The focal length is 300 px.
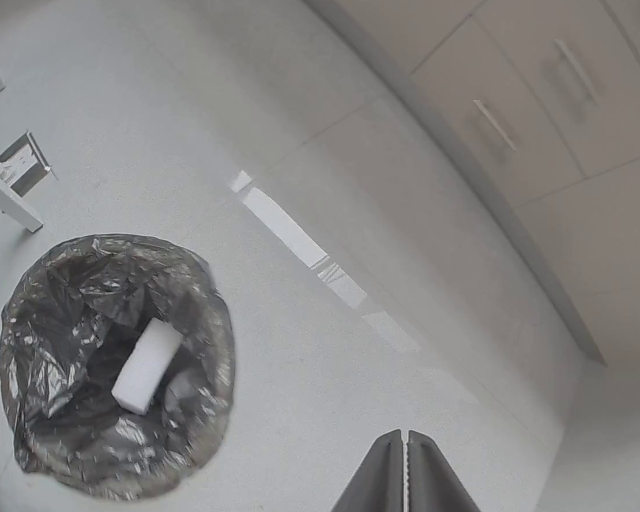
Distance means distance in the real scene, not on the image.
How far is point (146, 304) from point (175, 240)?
247mm

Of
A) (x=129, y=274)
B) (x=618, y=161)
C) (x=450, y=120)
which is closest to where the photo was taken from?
(x=129, y=274)

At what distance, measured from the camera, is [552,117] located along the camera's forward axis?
0.479 m

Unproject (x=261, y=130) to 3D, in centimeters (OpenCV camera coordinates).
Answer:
(-13.1, -26.4, 62.7)

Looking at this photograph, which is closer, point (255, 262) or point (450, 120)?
point (255, 262)

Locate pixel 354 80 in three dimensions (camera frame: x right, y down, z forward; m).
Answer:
(0.075, -0.477, 0.753)

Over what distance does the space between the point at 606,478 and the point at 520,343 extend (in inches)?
21.87

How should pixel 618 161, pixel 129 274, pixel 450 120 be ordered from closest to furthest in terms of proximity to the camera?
pixel 129 274 → pixel 618 161 → pixel 450 120

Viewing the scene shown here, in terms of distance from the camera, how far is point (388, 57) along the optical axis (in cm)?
71.8

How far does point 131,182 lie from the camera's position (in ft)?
1.696

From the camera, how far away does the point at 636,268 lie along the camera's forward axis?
0.493m

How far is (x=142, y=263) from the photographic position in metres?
0.269

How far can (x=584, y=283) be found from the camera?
652 millimetres

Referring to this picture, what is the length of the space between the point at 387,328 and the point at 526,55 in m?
0.648

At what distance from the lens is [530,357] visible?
0.756m

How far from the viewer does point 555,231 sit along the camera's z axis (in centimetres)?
63.6

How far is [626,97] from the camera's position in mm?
334

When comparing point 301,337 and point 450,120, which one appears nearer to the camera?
point 301,337

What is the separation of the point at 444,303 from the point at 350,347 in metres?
0.275

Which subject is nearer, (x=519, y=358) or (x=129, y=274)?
(x=129, y=274)

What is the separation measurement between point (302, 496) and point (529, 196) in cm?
86.2

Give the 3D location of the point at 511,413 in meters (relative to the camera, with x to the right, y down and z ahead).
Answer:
(0.542, 0.464, 0.679)

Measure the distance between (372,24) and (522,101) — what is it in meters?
0.409
